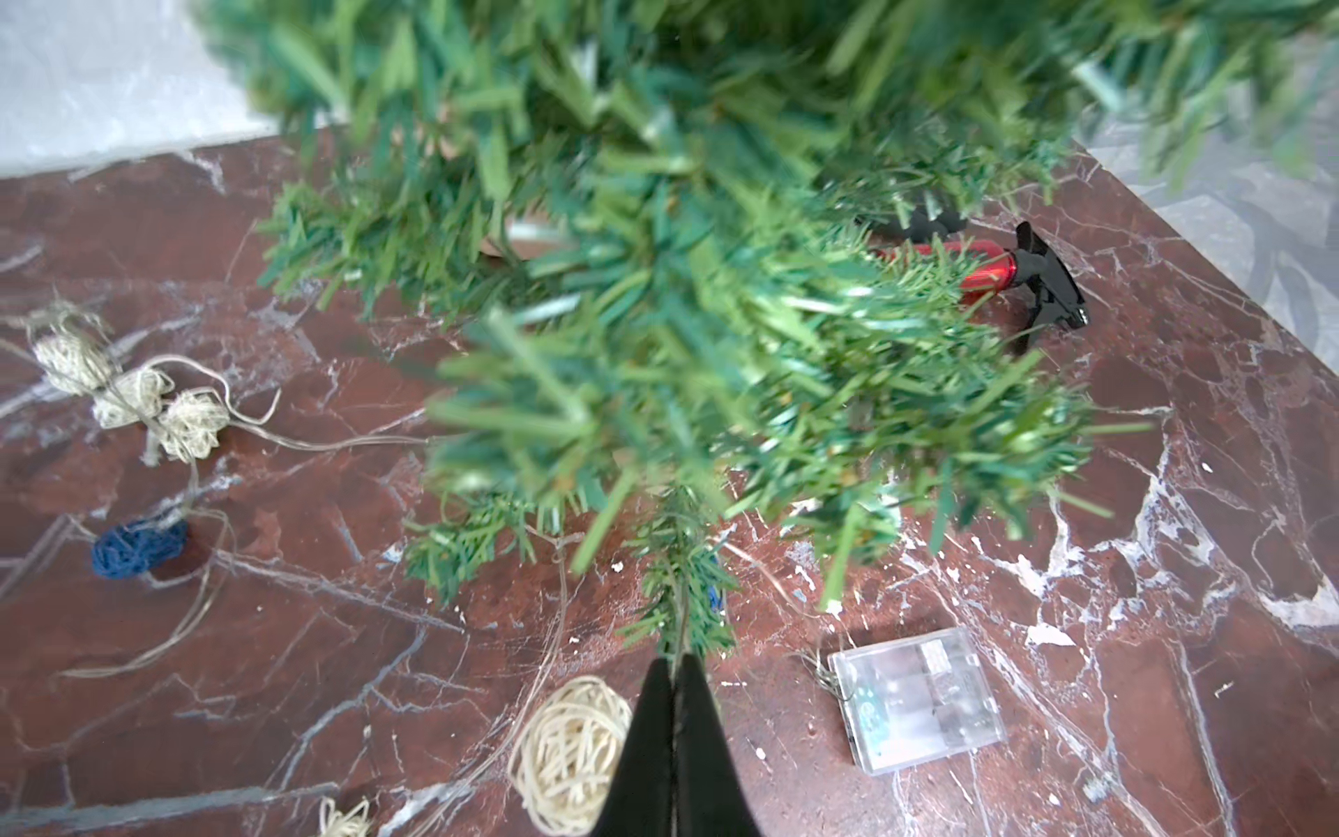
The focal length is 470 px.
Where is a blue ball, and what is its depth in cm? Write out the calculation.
Location: (137, 545)
Edges: (134, 522), (146, 571)
Size in the image = √((146 − 134)² + (571 − 522)²) = 50 px
True size ≈ 2.4 cm
Depth = focal length × true size / size in the image = 470 × 2.4 / 50 = 22.6 cm
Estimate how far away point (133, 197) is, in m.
0.345
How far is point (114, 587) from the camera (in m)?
0.239
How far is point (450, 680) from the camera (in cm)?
23.8
